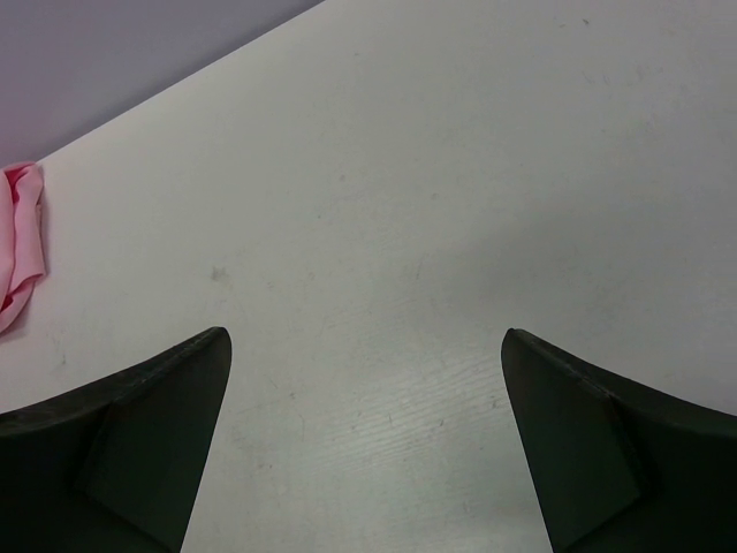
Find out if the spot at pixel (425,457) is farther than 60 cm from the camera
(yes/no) no
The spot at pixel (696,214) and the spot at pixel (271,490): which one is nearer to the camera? spot at pixel (696,214)
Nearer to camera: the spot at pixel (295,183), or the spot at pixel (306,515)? spot at pixel (306,515)
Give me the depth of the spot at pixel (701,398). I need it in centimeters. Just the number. 25.0
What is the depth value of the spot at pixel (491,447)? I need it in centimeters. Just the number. 28.2
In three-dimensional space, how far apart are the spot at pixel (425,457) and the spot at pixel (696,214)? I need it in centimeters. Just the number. 22.9
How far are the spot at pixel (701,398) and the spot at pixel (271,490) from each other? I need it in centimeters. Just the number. 28.2
